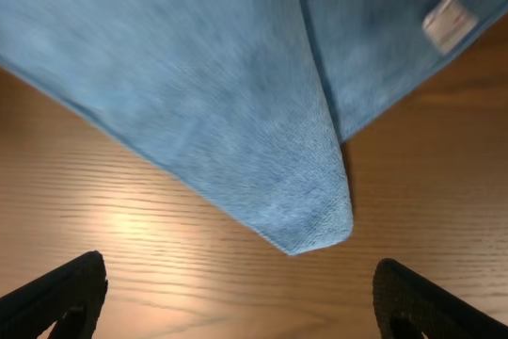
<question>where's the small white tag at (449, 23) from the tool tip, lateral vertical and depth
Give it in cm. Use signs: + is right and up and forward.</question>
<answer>[12.9, 7.5, 13.6]</answer>
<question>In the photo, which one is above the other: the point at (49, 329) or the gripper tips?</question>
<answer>the gripper tips</answer>
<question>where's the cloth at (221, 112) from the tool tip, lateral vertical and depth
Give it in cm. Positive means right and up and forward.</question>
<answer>[-1.1, 2.2, 12.3]</answer>
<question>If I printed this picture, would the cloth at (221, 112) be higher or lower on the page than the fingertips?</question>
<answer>higher</answer>
